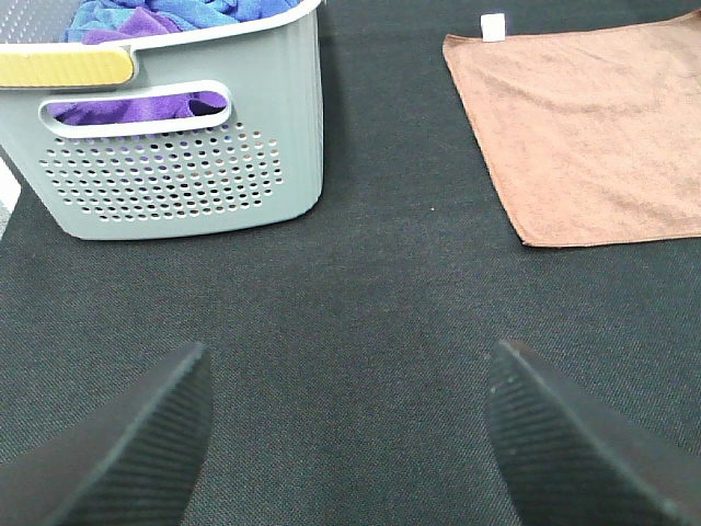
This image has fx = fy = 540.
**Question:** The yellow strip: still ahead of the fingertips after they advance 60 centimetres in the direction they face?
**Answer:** no

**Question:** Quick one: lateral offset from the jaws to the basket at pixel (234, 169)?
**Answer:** left by 8.3 centimetres

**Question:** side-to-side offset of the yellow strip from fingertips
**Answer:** left by 18.5 centimetres

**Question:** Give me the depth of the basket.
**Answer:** 41.4 centimetres

